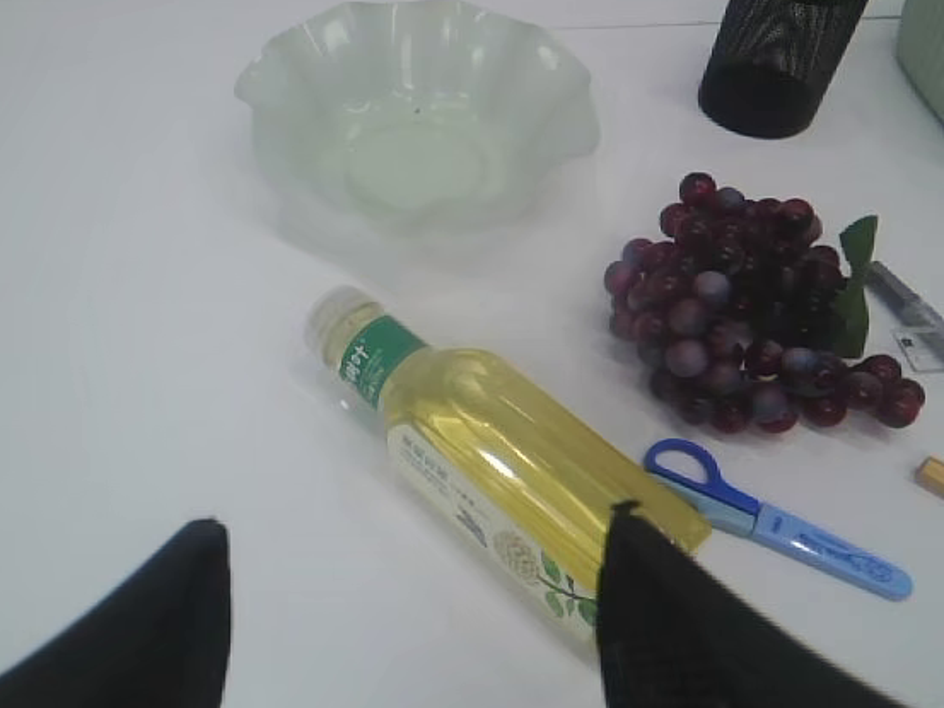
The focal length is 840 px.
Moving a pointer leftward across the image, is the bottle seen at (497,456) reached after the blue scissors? yes
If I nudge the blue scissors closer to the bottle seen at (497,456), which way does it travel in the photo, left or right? left
